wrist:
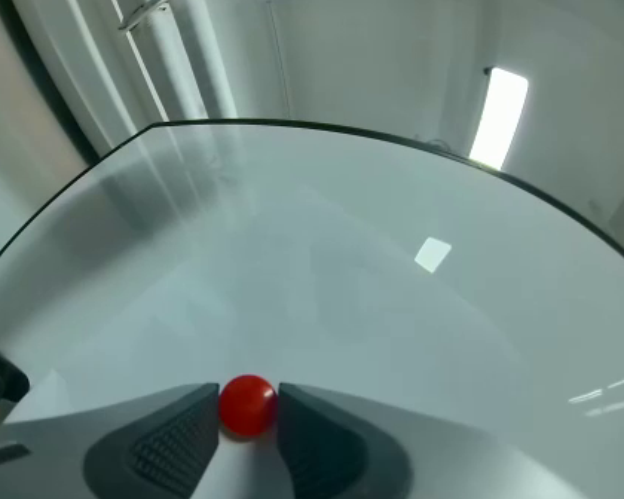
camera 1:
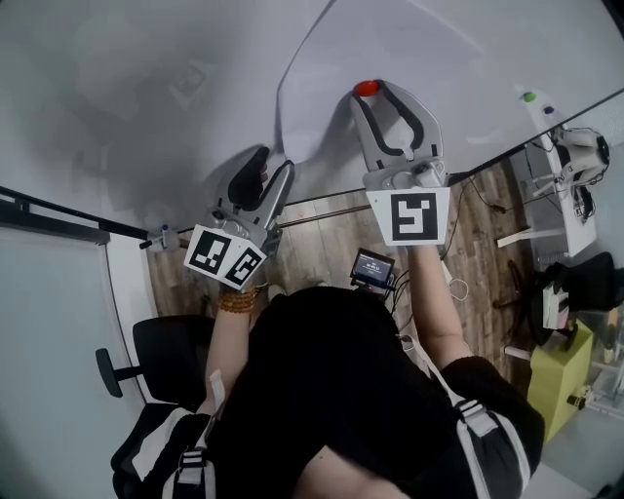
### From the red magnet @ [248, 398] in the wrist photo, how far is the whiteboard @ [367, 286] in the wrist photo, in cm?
Estimated: 9.5 cm.

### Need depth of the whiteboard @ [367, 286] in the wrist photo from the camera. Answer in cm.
I'd estimate 14.3 cm.

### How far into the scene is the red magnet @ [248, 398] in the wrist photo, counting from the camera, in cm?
9.1 cm or so.

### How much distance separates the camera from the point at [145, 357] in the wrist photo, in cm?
Depth: 10.1 cm.

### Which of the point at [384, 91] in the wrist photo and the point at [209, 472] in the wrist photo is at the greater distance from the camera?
Looks like the point at [384, 91] in the wrist photo.

